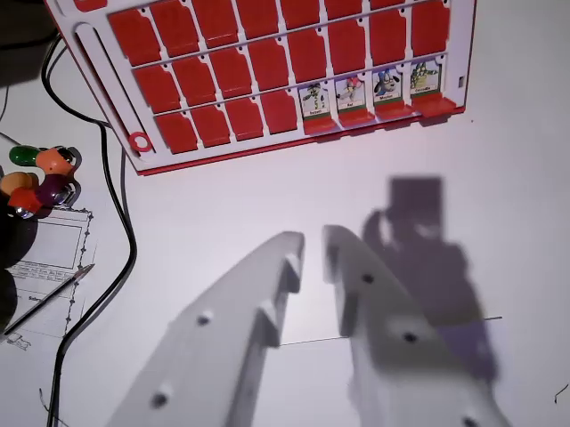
**To grasp the red board, what opening width is needed? Round it.**
Approx. 3 cm

**What's the camera depth reading for the white table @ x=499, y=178? Round it.**
Approx. 27 cm

**What's the camera's distance to the red board? Round it.**
Approx. 25 cm

